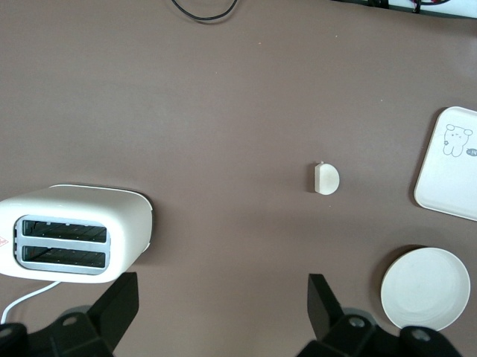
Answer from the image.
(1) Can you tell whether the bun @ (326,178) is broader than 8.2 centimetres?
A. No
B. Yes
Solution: A
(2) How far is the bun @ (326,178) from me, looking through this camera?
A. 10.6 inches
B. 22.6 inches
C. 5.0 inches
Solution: B
